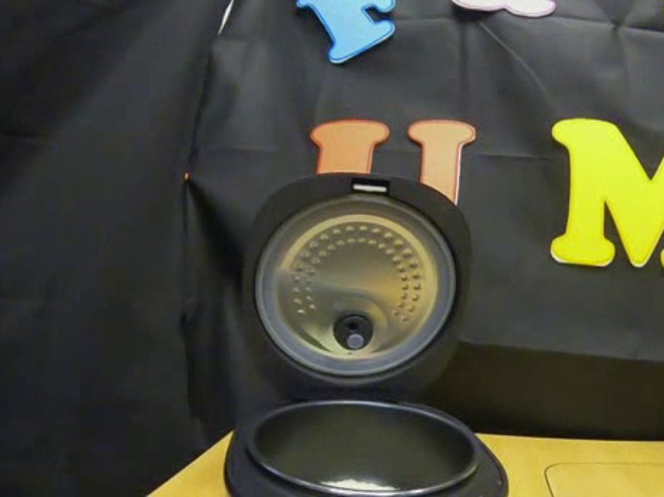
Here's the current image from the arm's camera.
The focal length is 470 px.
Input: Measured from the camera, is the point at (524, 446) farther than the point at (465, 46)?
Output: no
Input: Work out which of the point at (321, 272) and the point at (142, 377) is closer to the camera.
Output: Pretty sure it's the point at (321, 272).
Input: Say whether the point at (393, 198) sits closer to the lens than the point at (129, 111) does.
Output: yes
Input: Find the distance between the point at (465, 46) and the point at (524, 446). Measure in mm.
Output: Approximately 833 mm.
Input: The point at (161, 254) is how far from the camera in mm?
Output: 871 mm from the camera.
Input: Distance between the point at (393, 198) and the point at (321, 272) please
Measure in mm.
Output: The distance is about 103 mm.
